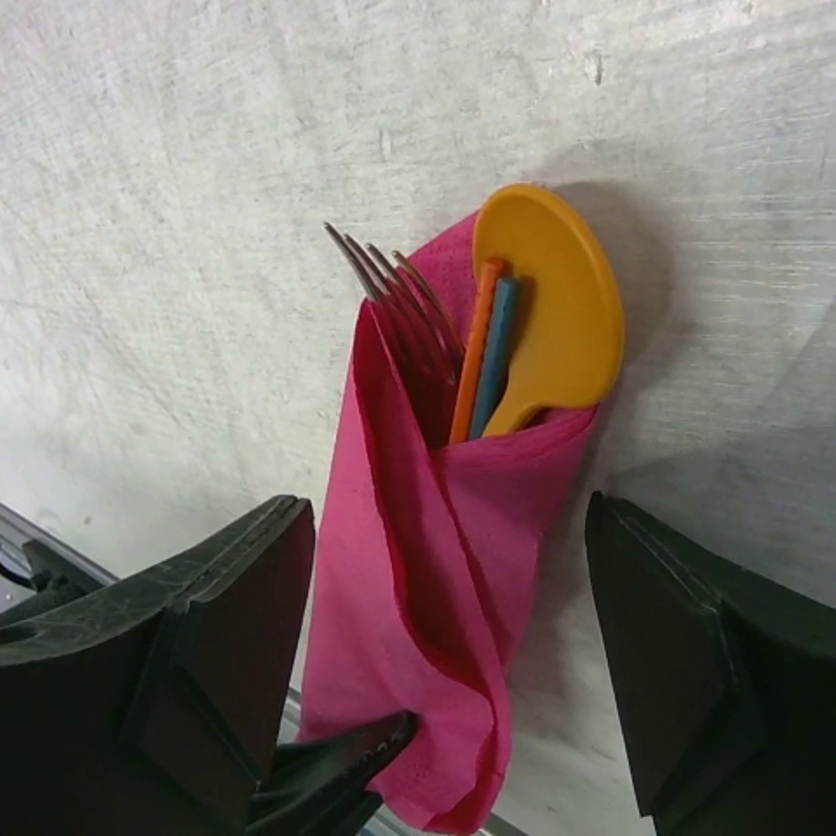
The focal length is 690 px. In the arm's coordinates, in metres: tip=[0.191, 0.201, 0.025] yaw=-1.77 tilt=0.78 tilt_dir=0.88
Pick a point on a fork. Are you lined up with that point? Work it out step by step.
Fork: pixel (425, 335)
Spot straight below the gripper: (440, 500)
Offset right in the image ≈ -0.015 m
Offset up in the image ≈ 0.031 m
Image right, in the arm's axes = (cos(yaw), sin(yaw)) = (cos(-1.77), sin(-1.77)) = (-0.198, -0.980)
Image up, in the arm's axes = (-sin(yaw), cos(yaw)) = (0.980, -0.198)
Move = offset right * image right + offset up * image up = -0.015 * (-0.198, -0.980) + 0.031 * (0.980, -0.198) = (0.033, 0.009) m
New position = tip + move = (0.191, 0.201) + (0.033, 0.009) = (0.224, 0.210) m
Distance to move = sqrt(0.033^2 + 0.009^2) = 0.034 m
Lined up (within 0.02 m)? 0.034 >= 0.02, so no
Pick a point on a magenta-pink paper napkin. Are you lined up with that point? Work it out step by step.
Magenta-pink paper napkin: pixel (432, 530)
Spot straight below the gripper: (440, 500)
Offset right in the image ≈ -0.001 m
Offset up in the image ≈ -0.008 m
Image right, in the arm's axes = (cos(yaw), sin(yaw)) = (cos(-1.77), sin(-1.77)) = (-0.198, -0.980)
Image up, in the arm's axes = (-sin(yaw), cos(yaw)) = (0.980, -0.198)
Move = offset right * image right + offset up * image up = -0.001 * (-0.198, -0.980) + (-0.008) * (0.980, -0.198) = (-0.008, 0.003) m
New position = tip + move = (0.191, 0.201) + (-0.008, 0.003) = (0.183, 0.204) m
Distance to move = sqrt((-0.008)^2 + 0.003^2) = 0.009 m
Lined up (within 0.02 m)? 0.009 < 0.02, so yes
